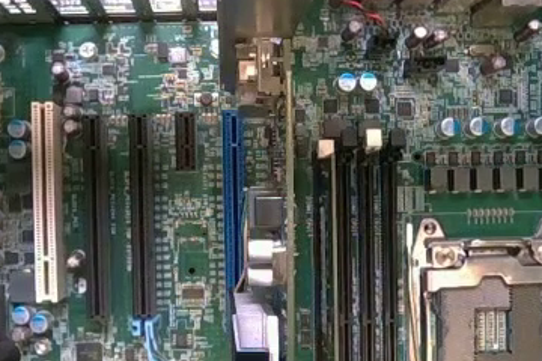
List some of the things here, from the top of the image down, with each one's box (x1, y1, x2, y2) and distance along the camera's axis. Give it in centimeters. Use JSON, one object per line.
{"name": "white PCI slot", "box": [30, 102, 66, 302], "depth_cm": 25.1}
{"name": "blue expansion slot", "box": [223, 110, 245, 292], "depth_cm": 26.0}
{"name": "black PCIe slot", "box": [175, 111, 197, 171], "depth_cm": 26.0}
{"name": "black PCIe slot", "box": [81, 116, 111, 319], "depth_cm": 25.9}
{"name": "black PCIe slot", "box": [128, 116, 157, 319], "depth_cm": 25.8}

